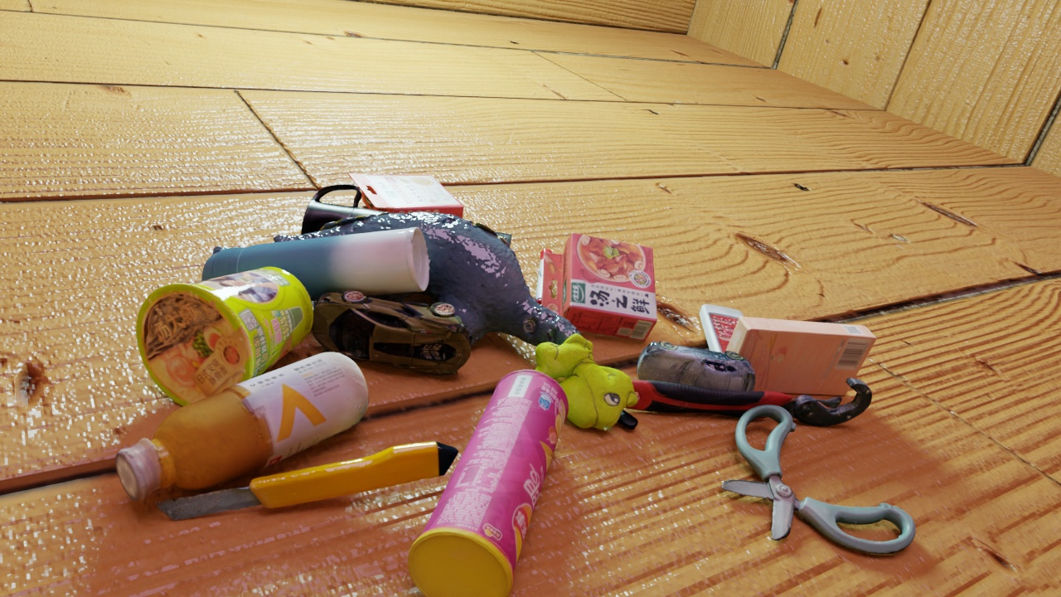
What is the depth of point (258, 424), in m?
0.550
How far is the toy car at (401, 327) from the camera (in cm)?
73.1
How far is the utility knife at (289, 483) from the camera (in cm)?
56.2
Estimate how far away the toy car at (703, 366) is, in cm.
78.6
